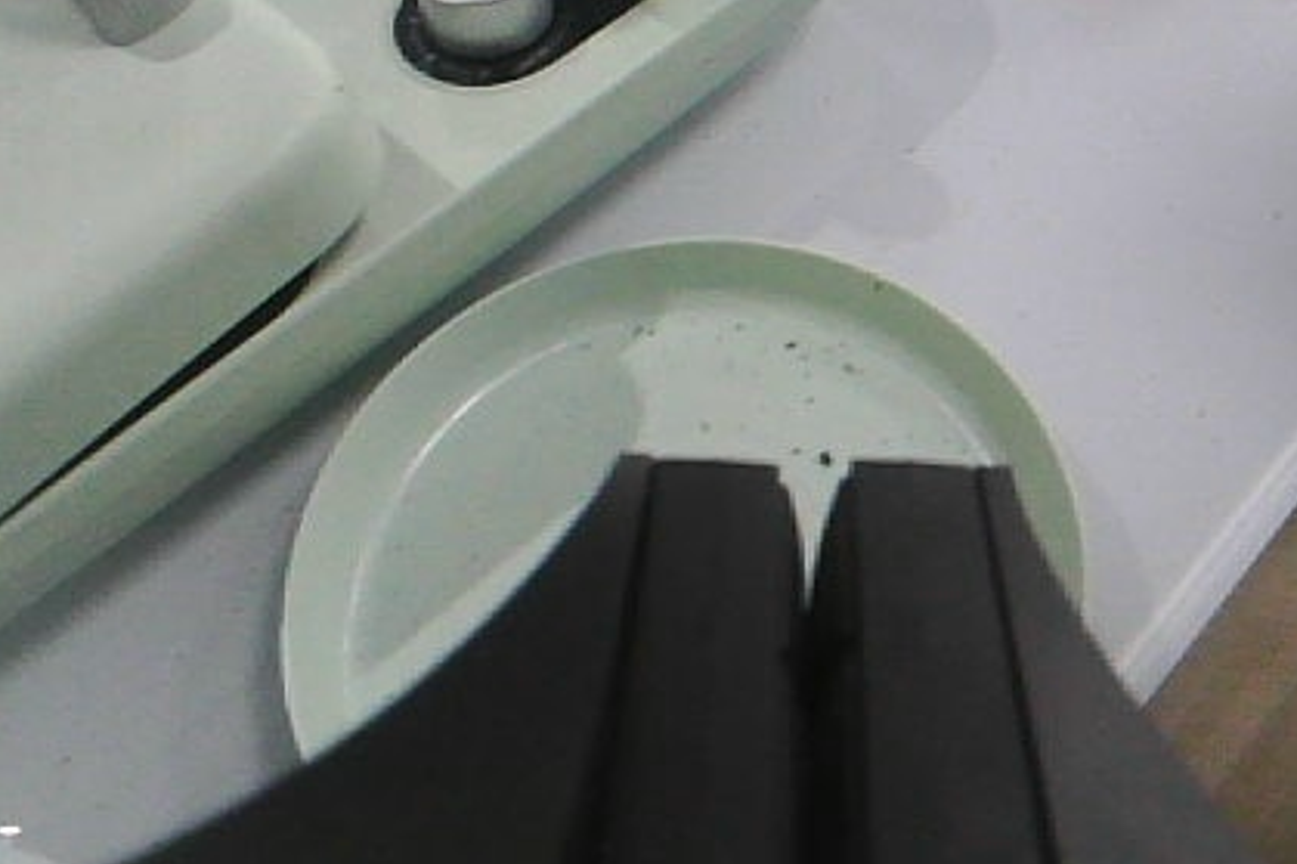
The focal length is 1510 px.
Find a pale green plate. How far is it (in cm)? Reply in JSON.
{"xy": [790, 357], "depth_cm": 40.6}
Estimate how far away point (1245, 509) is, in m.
0.382
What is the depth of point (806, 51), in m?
0.483
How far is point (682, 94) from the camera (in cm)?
42.5
